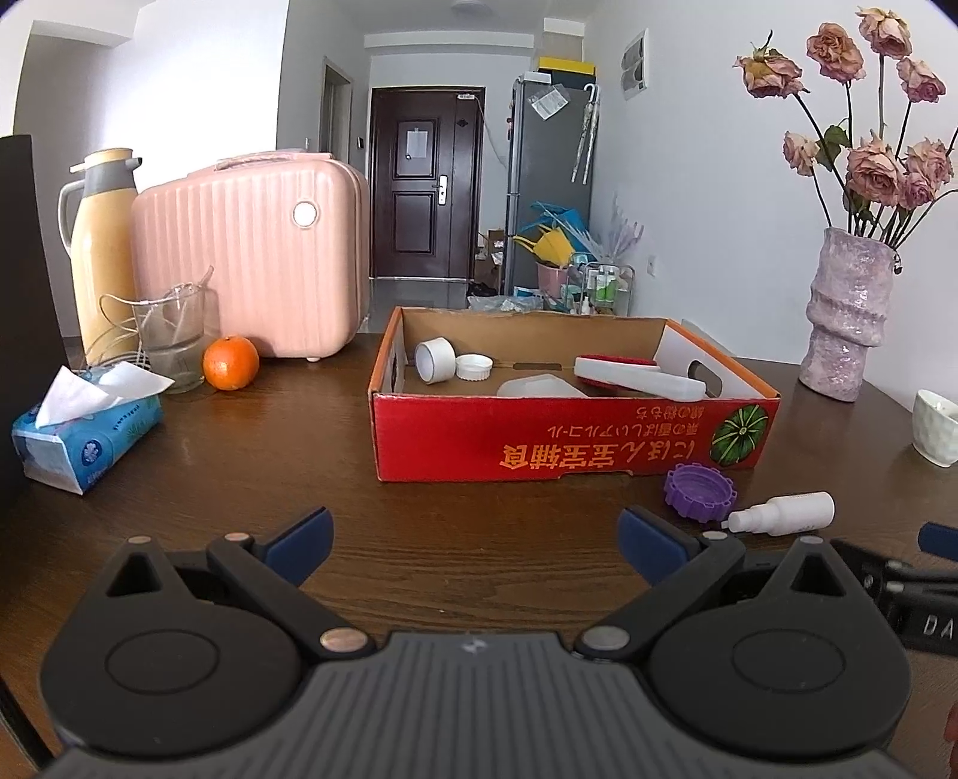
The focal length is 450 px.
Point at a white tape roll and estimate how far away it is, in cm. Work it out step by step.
Position in the image: (434, 355)
Edges: (430, 340), (440, 381)
Span in pixels = sqrt((440 - 430)**2 + (381 - 340)**2) = 42 px
True span ~ 4.3 cm
Distance from the camera = focal length * true span / span in pixels = 450 * 4.3 / 42 = 46.1 cm
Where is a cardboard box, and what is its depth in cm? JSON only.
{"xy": [450, 431], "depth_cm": 29.4}
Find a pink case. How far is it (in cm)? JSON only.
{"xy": [291, 282], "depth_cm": 45.2}
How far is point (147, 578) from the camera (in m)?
0.07
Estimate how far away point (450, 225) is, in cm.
444.1
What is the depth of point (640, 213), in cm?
188.1
